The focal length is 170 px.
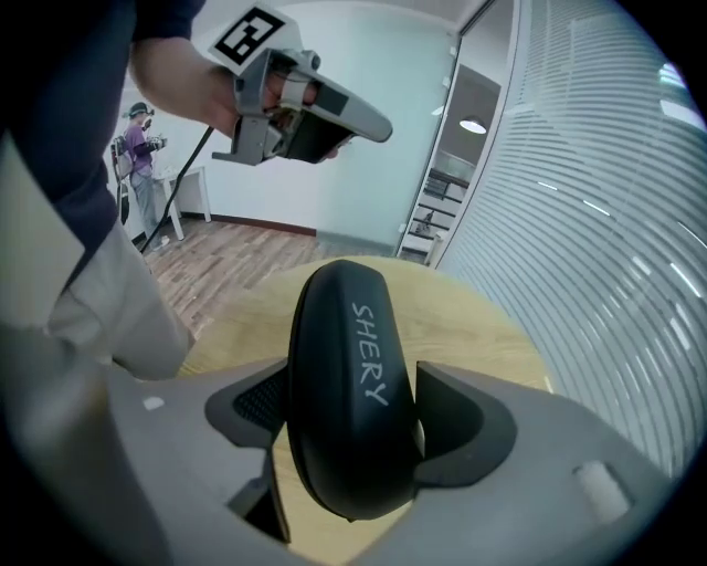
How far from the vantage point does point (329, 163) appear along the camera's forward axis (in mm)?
1354

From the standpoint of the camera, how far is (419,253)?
198.6cm

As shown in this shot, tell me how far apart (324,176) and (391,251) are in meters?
1.100

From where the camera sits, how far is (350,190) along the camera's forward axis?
1527 mm

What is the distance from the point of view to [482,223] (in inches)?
20.82

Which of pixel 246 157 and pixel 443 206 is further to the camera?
pixel 443 206

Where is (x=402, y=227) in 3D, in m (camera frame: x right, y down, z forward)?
(0.511, -0.572, 1.709)

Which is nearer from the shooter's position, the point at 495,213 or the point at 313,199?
the point at 495,213

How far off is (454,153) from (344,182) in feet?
7.284

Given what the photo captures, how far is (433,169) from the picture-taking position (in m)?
1.464

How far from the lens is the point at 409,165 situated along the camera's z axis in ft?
4.222

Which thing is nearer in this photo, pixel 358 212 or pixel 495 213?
pixel 495 213

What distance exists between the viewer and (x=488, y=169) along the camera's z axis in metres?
0.476

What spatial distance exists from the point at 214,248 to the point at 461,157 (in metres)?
3.815

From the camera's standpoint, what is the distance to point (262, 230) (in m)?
1.906

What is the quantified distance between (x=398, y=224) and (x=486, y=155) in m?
1.245

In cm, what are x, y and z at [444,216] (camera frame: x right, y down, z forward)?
(106.7, -76.6, 177.9)

